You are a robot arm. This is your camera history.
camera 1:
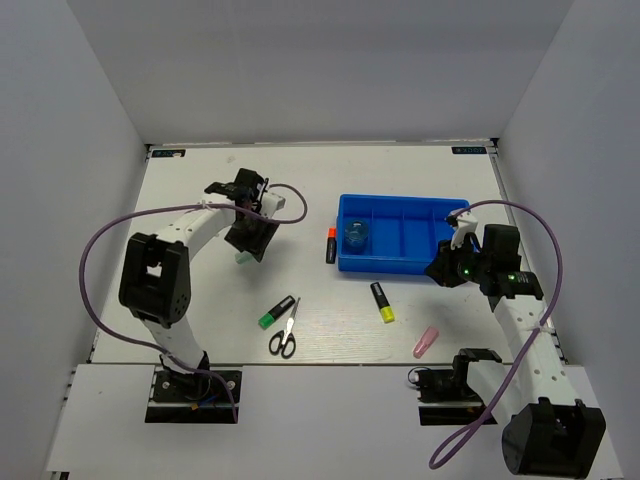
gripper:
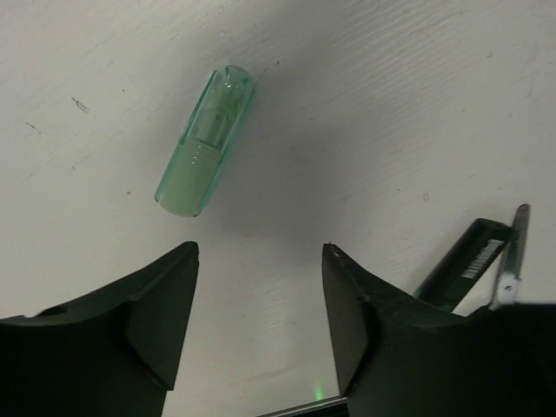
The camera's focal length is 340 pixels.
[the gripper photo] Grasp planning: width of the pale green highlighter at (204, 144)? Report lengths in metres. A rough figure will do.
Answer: 0.02m
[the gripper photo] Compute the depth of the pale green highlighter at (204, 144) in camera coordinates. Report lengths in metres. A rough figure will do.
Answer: 0.16m
